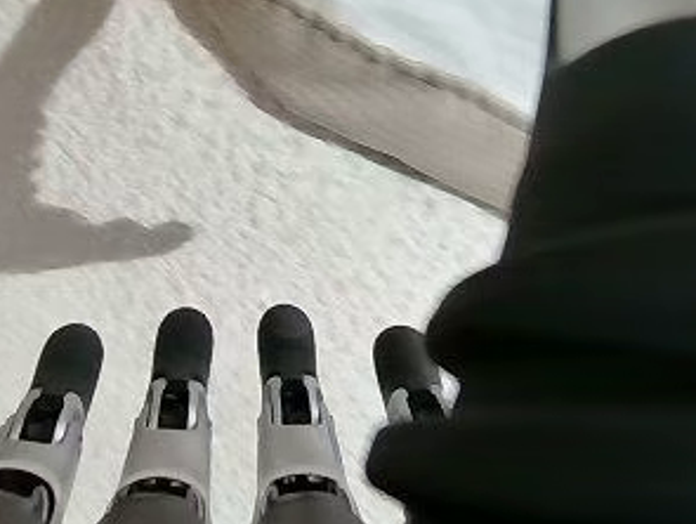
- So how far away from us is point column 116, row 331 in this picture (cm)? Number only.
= 22.7
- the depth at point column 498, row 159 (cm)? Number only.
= 22.5
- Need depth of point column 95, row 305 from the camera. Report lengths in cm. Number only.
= 22.3
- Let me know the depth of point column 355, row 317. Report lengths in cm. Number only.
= 24.3
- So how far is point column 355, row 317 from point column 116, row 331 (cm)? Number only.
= 7.7
